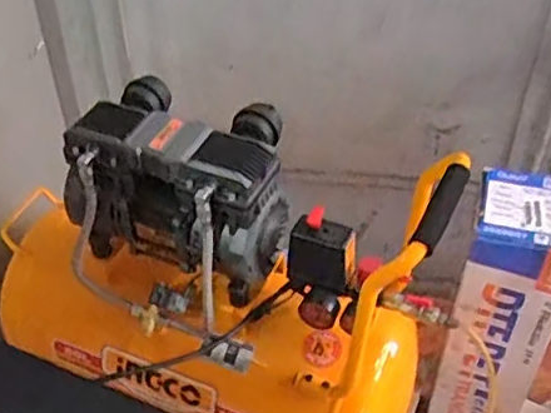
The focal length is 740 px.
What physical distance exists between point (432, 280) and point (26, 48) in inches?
38.68

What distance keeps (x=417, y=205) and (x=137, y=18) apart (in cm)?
60.3

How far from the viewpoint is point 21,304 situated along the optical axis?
4.021ft

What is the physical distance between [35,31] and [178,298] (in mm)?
578

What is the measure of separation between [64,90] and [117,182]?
19.94 inches

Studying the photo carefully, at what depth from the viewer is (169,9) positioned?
128.3cm

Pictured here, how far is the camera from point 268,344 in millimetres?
1070

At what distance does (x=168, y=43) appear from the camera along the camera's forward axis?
1.32 metres

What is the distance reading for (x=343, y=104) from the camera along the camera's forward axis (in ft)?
4.60

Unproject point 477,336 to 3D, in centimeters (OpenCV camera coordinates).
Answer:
(33.1, 21.3, 121.1)

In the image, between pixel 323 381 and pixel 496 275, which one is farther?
pixel 496 275

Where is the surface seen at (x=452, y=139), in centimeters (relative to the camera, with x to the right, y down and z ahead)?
(33.8, -12.6, 144.4)

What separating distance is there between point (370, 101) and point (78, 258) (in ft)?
2.02

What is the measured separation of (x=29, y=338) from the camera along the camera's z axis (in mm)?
1243

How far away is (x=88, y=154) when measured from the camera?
0.96m

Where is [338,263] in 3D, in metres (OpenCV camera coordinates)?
(0.080, 0.073, 0.947)

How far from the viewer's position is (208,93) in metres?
1.38

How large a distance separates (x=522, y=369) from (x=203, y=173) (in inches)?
26.50

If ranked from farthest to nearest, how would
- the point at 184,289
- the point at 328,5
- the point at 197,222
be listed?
1. the point at 328,5
2. the point at 184,289
3. the point at 197,222

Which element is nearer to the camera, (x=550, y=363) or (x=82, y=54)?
(x=82, y=54)

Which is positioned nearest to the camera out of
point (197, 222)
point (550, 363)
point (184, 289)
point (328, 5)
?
point (197, 222)

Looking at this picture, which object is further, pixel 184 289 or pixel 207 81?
pixel 207 81

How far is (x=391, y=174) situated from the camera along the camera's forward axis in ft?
4.90
